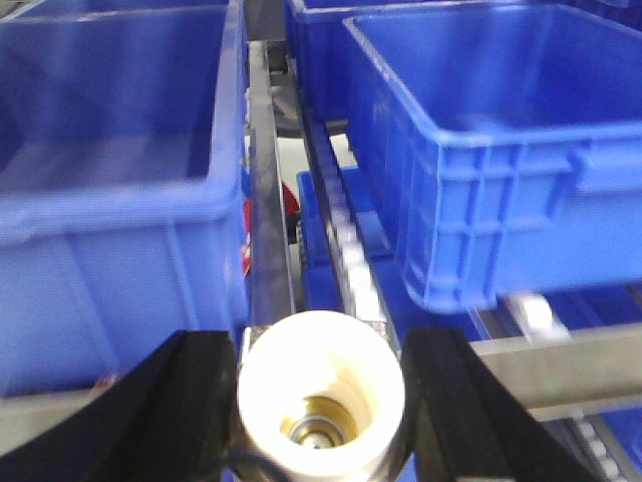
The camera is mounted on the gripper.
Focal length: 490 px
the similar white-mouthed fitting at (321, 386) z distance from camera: 0.114 meters
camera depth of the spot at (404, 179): 0.439 meters
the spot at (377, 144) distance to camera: 0.536 meters
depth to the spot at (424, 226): 0.409 meters
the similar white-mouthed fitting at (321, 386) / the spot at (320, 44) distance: 0.659 meters
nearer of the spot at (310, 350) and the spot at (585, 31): The spot at (310, 350)
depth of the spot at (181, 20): 0.660 meters
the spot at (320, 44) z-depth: 0.708 meters
